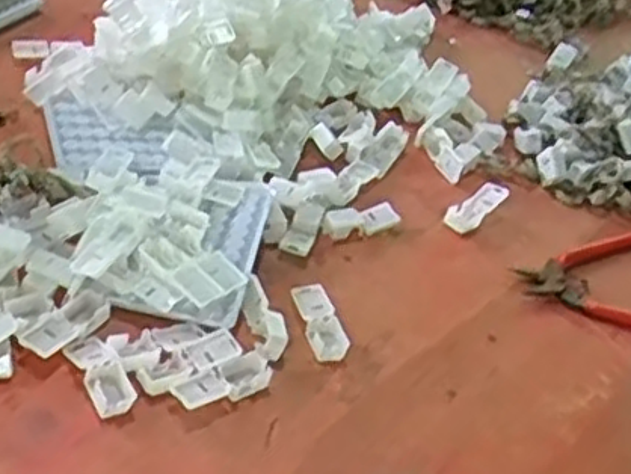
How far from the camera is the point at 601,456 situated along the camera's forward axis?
1.607ft

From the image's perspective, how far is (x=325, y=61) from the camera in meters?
0.711

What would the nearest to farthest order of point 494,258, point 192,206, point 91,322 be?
point 91,322 → point 192,206 → point 494,258

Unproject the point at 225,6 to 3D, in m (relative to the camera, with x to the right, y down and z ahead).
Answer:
(-0.070, -0.178, 0.696)

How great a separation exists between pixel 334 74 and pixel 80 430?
385 millimetres

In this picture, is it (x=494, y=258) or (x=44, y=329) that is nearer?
(x=44, y=329)

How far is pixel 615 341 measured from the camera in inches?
22.71

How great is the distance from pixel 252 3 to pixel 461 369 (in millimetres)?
337

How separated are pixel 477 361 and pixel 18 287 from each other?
26.8 centimetres

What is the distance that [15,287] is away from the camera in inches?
18.84

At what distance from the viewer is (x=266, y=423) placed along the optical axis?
0.461m

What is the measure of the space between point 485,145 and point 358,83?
0.115 meters

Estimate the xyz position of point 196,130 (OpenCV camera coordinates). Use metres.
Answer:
(-0.083, -0.075, 0.629)

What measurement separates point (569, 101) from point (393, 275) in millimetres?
289

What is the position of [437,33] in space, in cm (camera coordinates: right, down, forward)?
(11.8, -19.7, 88.0)

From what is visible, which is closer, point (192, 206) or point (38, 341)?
point (38, 341)

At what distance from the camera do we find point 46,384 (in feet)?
1.465

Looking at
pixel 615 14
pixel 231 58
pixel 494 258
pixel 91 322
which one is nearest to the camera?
pixel 91 322

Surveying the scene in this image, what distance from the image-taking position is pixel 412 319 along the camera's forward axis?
55.1 centimetres

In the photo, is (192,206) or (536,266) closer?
(192,206)

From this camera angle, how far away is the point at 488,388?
0.520 meters

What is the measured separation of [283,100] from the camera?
2.286 ft

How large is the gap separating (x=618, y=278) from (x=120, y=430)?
1.211 feet
